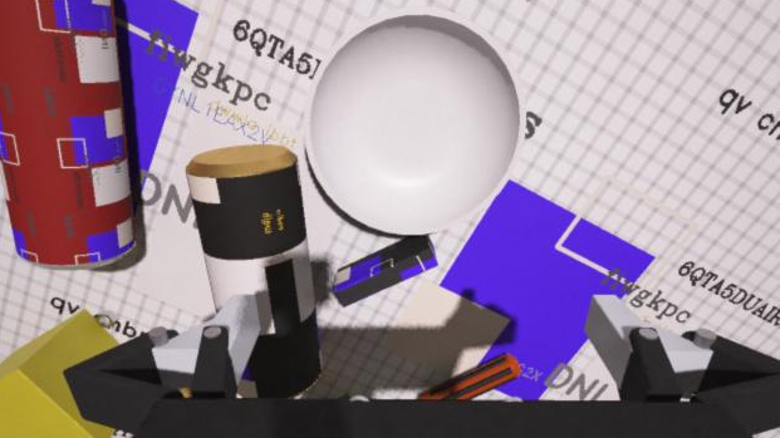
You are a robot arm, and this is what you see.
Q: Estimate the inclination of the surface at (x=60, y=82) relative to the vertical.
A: 53 degrees
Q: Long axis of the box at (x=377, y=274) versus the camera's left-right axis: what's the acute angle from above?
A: 26 degrees
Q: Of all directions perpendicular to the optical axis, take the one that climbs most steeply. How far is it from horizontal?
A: 20 degrees
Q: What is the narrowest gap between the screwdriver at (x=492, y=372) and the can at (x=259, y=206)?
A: 68 mm
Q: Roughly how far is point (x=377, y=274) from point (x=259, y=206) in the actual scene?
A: 72 mm
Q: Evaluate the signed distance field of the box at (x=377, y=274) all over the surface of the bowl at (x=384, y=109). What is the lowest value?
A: 7 mm
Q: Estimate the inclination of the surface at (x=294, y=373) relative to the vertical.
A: 54 degrees
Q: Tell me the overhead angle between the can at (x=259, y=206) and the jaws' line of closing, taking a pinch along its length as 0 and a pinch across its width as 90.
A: 88 degrees
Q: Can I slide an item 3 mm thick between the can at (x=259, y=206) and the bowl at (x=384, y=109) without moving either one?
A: yes
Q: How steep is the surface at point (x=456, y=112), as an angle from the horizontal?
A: 0 degrees
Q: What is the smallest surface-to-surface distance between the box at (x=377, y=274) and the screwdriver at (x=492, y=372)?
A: 87 mm
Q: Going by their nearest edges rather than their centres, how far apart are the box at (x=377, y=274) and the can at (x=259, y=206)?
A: 12 mm
